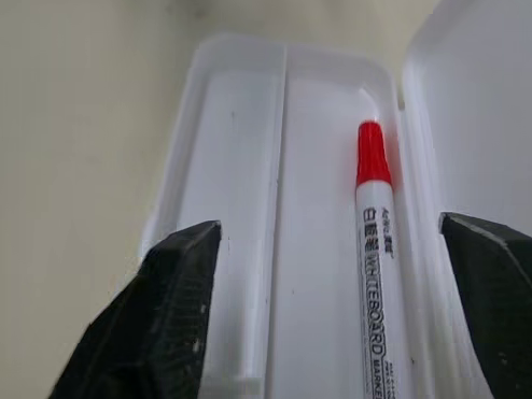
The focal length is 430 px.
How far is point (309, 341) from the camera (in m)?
0.14
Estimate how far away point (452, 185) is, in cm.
15.3
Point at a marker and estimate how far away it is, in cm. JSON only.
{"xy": [385, 338], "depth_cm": 13.4}
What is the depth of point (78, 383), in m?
0.06
